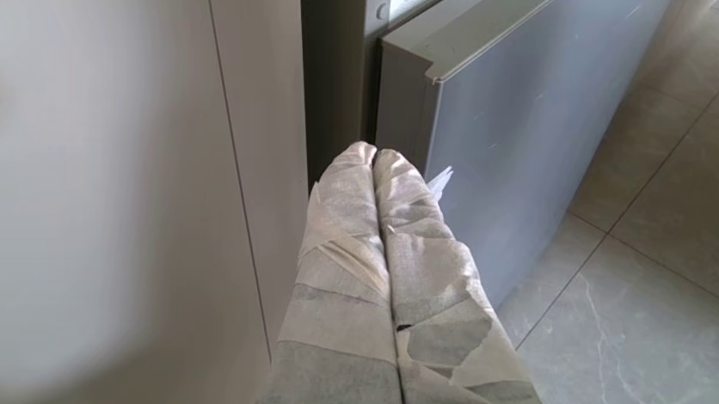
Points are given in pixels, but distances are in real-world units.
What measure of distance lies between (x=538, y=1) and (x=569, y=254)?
969mm

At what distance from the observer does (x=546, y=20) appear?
453 millimetres

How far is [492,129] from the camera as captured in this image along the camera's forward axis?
1.610 ft

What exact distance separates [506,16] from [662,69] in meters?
1.633

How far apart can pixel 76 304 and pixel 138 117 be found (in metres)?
0.127

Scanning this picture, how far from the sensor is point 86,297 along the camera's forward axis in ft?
1.107

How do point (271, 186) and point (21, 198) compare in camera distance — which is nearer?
point (21, 198)

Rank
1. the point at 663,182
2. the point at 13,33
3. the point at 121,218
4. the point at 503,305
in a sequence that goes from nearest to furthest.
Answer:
the point at 13,33 → the point at 121,218 → the point at 503,305 → the point at 663,182

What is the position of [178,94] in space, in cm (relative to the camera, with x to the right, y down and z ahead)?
(-10.1, -6.0, 30.8)

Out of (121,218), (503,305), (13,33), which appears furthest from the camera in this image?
(503,305)

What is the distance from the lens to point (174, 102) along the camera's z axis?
0.309m

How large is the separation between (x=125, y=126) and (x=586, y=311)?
1131 mm

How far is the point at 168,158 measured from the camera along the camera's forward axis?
330mm

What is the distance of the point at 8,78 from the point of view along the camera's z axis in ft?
0.749

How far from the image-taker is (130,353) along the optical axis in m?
0.406

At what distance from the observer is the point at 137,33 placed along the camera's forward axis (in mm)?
266

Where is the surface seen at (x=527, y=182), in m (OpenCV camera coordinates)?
(0.209, -0.025, 0.723)

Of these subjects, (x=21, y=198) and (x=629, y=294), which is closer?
(x=21, y=198)

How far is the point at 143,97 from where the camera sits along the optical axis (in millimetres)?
290

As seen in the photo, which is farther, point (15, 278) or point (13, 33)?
point (15, 278)

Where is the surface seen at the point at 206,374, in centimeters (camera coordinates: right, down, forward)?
(-14.4, 16.2, 52.4)

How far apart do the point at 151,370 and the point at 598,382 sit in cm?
94.0

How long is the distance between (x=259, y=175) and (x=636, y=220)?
1.218m
